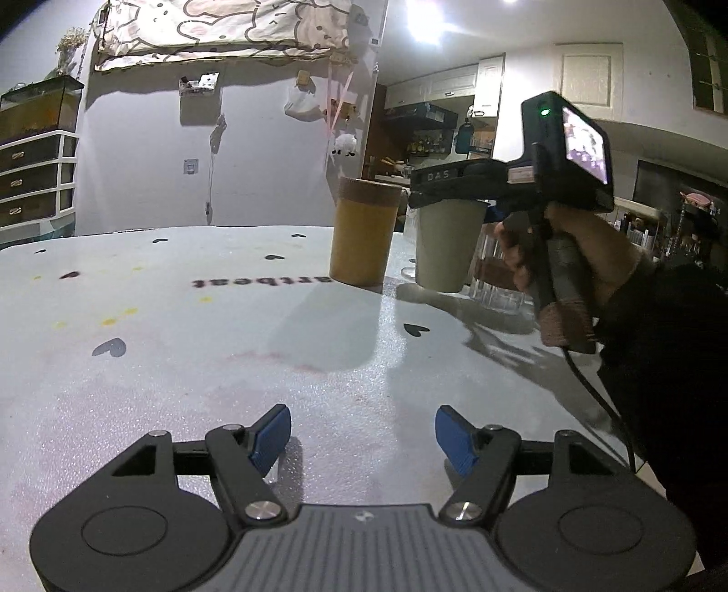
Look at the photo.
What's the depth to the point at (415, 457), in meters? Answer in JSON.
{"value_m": 0.161}
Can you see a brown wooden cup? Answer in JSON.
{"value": true}
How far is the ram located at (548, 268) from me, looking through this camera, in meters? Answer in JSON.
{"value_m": null}
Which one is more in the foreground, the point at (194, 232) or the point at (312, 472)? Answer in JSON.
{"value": "point at (312, 472)"}
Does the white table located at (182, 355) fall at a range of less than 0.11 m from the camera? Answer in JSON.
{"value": false}
